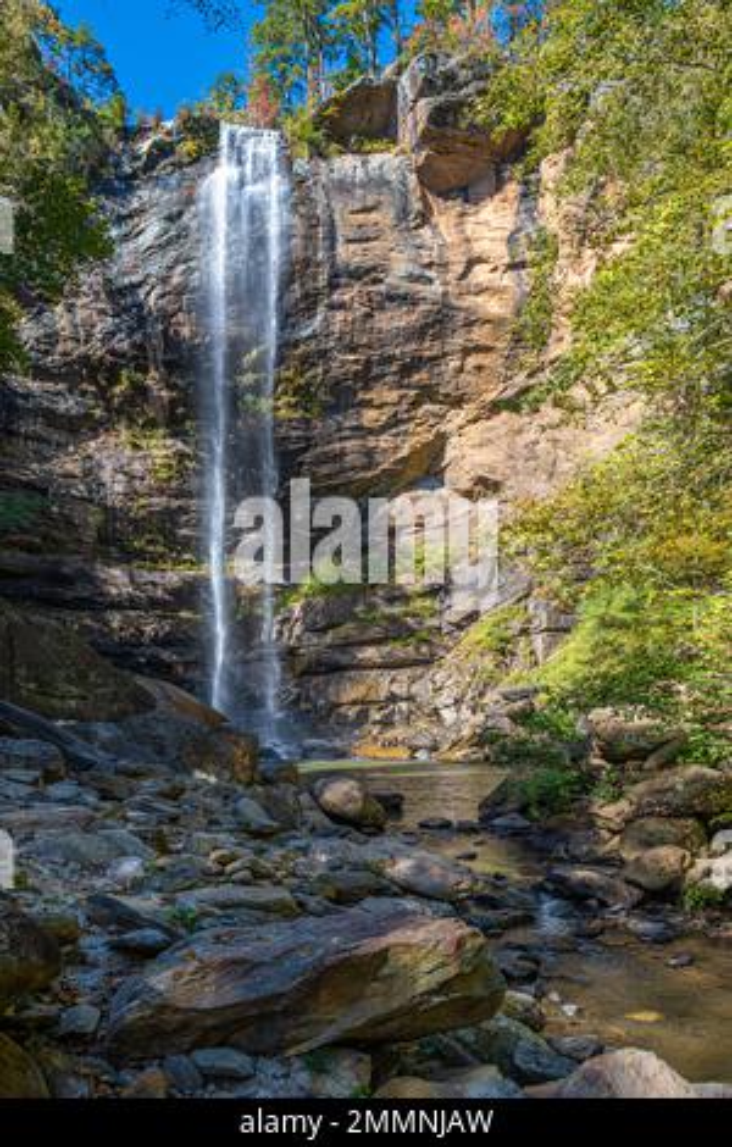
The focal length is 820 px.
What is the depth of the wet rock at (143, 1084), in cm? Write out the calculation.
Edge pixels: (123, 1088), (170, 1088)
Actual size ≈ 13.7 cm
Size in the image = 170 − 123 = 47 px
Depth = focal length × actual size ÷ size in the image = 820 × 13.7 ÷ 47 = 239.0 cm
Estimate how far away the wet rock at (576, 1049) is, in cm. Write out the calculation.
Edge pixels: (550, 1046), (604, 1042)
Actual size ≈ 24.6 cm
Size in the image = √((604 − 550)² + (1046 − 1042)²) = 54 px
Depth = focal length × actual size ÷ size in the image = 820 × 24.6 ÷ 54 = 373.6 cm
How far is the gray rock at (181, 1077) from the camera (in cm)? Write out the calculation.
Edge pixels: (172, 1055), (195, 1095)
Actual size ≈ 13.9 cm
Size in the image = √((195 − 172)² + (1095 − 1055)²) = 46 px
Depth = focal length × actual size ÷ size in the image = 820 × 13.9 ÷ 46 = 247.8 cm
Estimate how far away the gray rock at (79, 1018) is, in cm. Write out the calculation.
Edge pixels: (58, 1020), (101, 1019)
Actual size ≈ 13.7 cm
Size in the image = √((101 − 58)² + (1020 − 1019)²) = 43 px
Depth = focal length × actual size ÷ size in the image = 820 × 13.7 ÷ 43 = 261.3 cm
